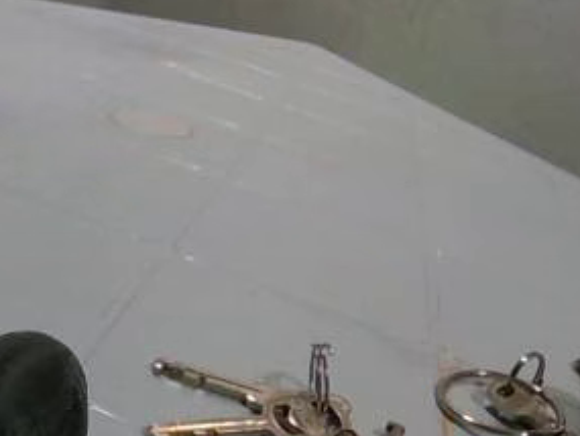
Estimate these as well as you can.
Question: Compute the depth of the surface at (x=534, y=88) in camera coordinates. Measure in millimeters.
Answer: 1039 millimeters

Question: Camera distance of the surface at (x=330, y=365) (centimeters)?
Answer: 27.6 centimeters

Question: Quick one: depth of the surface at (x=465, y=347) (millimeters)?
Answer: 316 millimeters

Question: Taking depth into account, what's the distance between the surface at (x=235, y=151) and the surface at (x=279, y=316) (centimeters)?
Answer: 21.6 centimeters

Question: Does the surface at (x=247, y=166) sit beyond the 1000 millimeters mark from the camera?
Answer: no

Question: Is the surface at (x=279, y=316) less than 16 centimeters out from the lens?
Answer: no

